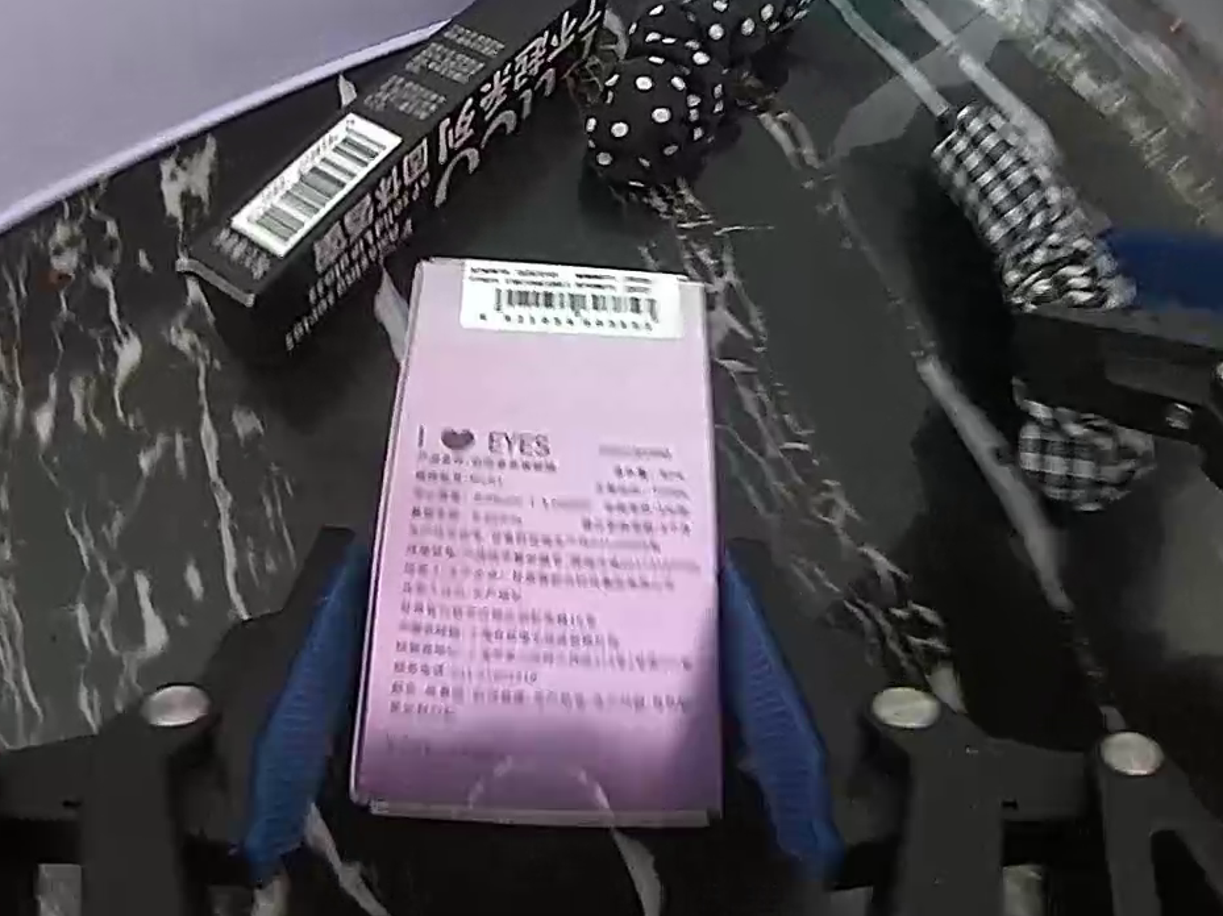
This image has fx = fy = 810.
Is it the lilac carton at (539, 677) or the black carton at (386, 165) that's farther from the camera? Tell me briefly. Probably the black carton.
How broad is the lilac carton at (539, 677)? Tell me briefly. Something like 0.050 m.
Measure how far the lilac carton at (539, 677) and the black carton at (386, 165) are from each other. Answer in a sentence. I'd say 0.088 m.
